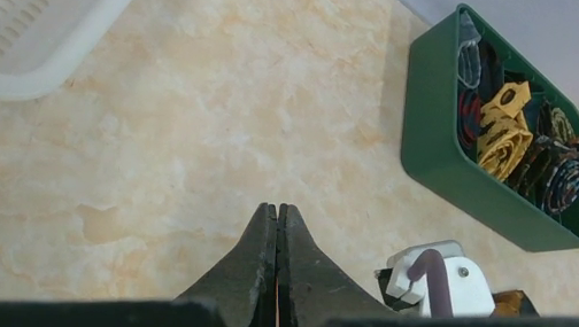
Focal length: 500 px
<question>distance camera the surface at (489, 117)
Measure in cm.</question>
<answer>Relative to the camera, the surface at (489, 117) sits at a depth of 58.6 centimeters.</answer>
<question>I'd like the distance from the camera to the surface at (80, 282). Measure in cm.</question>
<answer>Relative to the camera, the surface at (80, 282) sits at a depth of 33.3 centimeters.</answer>
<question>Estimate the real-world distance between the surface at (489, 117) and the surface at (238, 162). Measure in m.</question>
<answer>The direct distance between the surface at (489, 117) and the surface at (238, 162) works out to 0.319 meters.</answer>
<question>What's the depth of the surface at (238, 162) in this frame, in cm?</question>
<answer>The surface at (238, 162) is at a depth of 44.4 centimeters.</answer>
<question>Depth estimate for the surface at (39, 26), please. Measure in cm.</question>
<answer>The distance from the camera to the surface at (39, 26) is 36.1 centimeters.</answer>
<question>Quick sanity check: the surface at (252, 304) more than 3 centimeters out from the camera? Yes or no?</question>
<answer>Yes.</answer>
